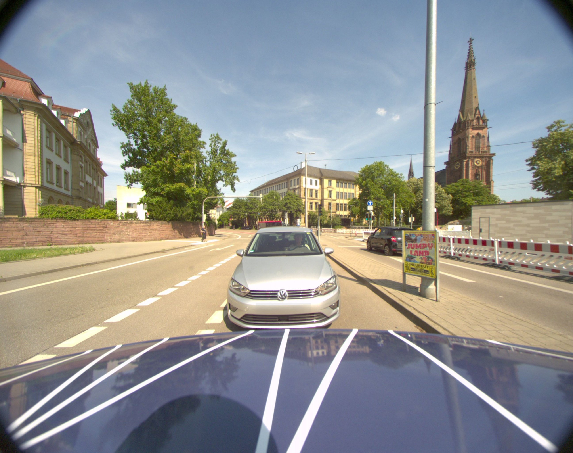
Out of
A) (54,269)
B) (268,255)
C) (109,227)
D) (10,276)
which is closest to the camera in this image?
(268,255)

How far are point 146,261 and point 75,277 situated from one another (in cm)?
339

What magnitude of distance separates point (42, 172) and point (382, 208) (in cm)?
7226

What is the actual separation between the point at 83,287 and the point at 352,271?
331 inches

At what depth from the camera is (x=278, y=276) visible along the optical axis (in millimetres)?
3091

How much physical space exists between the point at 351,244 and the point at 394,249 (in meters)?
9.42

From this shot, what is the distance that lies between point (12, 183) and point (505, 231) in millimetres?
42573

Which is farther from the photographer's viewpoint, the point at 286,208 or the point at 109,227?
the point at 286,208

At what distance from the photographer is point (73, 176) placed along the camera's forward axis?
32.5 meters

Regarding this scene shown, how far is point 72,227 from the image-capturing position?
55.4 feet

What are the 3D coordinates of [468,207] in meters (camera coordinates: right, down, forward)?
(60.92, -7.20, 67.72)

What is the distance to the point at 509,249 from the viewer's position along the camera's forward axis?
291 inches

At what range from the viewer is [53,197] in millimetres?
26023

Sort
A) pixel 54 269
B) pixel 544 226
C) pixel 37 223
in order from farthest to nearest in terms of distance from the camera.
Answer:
1. pixel 37 223
2. pixel 544 226
3. pixel 54 269

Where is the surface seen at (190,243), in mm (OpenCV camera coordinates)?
(-10195, 1583, 21199)

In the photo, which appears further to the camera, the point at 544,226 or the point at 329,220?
the point at 329,220

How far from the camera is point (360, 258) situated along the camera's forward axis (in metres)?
9.24

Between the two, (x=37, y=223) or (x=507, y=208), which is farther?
(x=37, y=223)

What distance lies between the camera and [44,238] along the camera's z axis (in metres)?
15.7

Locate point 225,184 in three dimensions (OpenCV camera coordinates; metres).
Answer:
(-9.09, -6.42, 29.31)

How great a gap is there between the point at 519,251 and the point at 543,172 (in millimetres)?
51152

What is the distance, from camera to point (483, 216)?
12.4 m

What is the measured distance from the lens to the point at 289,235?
4478 millimetres
